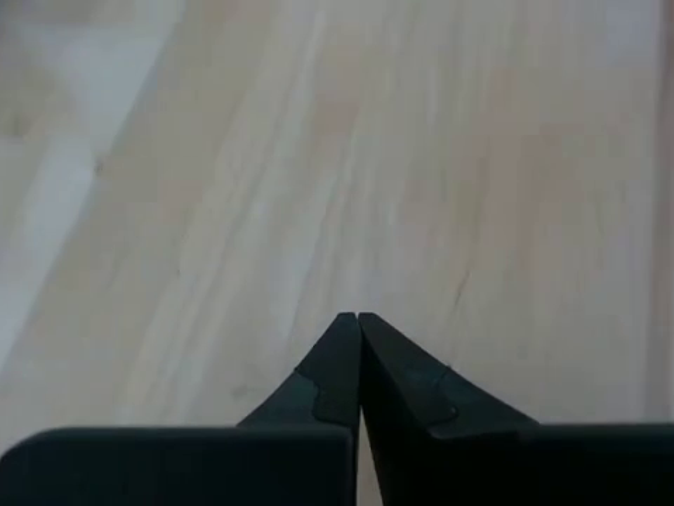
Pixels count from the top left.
Input: Depth of the surface at (187, 380) from the viewer, in centimeters?
Output: 13.0
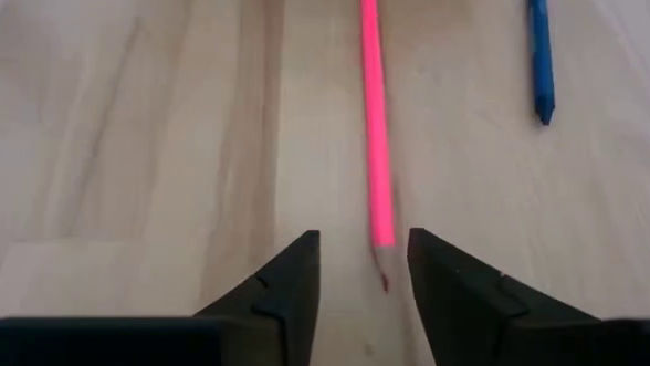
Input: Depth of the surface at (455, 55) from the viewer, in centimeters?
Output: 16.6
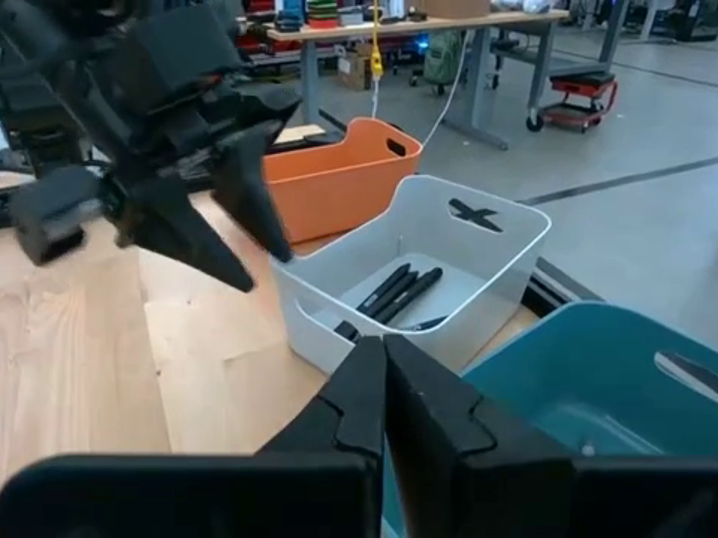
Input: Depth of the surface at (465, 75) from the viewer, in centimeters?
Output: 354.4
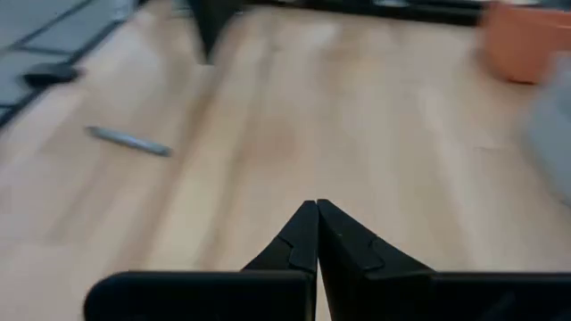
Input: Depth of the surface at (312, 198) from the viewer, in centimeters?
Output: 24.4
